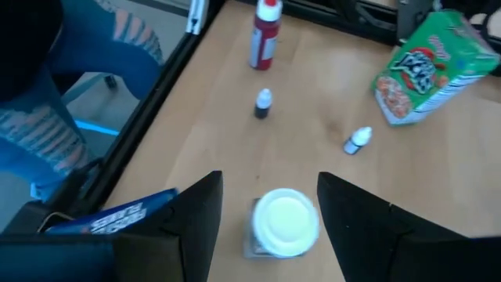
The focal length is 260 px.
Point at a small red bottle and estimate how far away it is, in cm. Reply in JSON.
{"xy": [268, 12], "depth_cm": 29.5}
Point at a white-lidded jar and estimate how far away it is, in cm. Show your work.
Pixel: (286, 222)
Endpoints: (285, 188), (285, 257)
Apparent span = 257 - 188 = 69 px
Real span ~ 4.5 cm
Depth = focal length * real span / apparent span = 260 * 4.5 / 69 = 17.0 cm
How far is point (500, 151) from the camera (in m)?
0.343
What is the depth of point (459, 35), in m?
0.252
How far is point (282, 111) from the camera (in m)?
0.342
